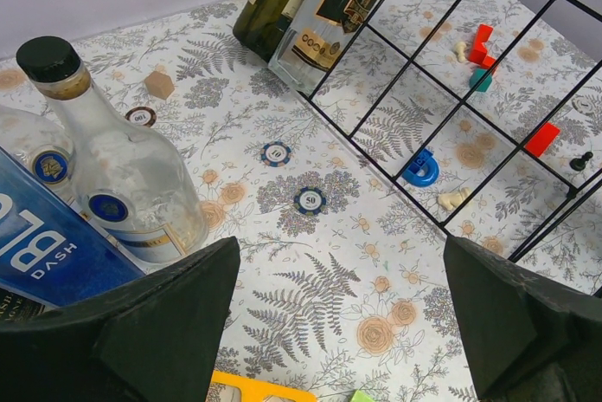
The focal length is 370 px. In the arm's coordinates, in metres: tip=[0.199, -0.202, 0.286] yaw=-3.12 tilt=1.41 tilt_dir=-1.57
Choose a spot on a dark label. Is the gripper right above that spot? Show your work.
Dark label: pixel (2, 306)
Going straight down, the gripper lands at: (310, 351)
Gap right in the picture ≈ -0.254 m
Gap up in the picture ≈ 0.016 m
Picture right, in the arm's axes = (cos(yaw), sin(yaw)) = (cos(-3.12), sin(-3.12)) = (-1.000, -0.022)
Picture up, in the arm's axes = (-sin(yaw), cos(yaw)) = (0.022, -1.000)
Move = gap right × picture right + gap up × picture up = -0.254 × (-1.000, -0.022) + 0.016 × (0.022, -1.000) = (0.254, -0.010) m
Target = tip + move = (0.199, -0.202) + (0.254, -0.010) = (0.453, -0.212) m
Distance to move = √(0.254² + (-0.010)²) = 0.254 m
Lined up (within 0.02 m)? 0.254 ≥ 0.02, so no
